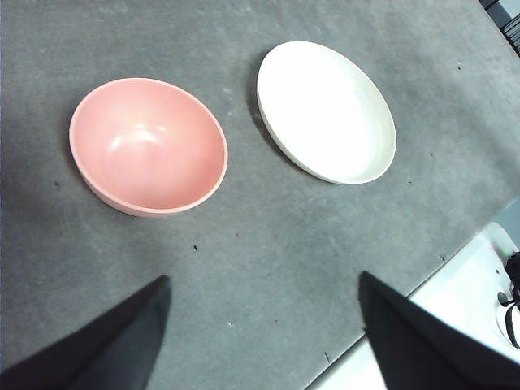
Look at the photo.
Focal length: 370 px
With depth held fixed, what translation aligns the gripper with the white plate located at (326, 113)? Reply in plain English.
76 millimeters right and 4 millimeters up to line up with the white plate located at (326, 113).

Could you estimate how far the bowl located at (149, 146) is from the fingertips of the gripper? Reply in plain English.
252 millimeters, roughly.

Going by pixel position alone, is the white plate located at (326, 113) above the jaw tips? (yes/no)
Yes.

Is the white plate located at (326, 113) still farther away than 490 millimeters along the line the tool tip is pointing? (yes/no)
No

